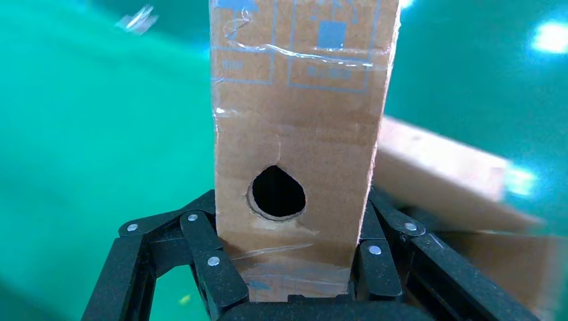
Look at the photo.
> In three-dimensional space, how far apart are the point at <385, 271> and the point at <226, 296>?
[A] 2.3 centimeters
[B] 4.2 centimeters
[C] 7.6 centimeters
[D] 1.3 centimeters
B
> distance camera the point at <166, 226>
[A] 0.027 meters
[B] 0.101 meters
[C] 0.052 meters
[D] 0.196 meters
B
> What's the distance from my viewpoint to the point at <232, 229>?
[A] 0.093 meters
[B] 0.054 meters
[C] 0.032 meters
A
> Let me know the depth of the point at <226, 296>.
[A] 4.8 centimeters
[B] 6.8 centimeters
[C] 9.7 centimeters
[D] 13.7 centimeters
B
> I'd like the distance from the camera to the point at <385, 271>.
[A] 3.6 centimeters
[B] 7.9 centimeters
B
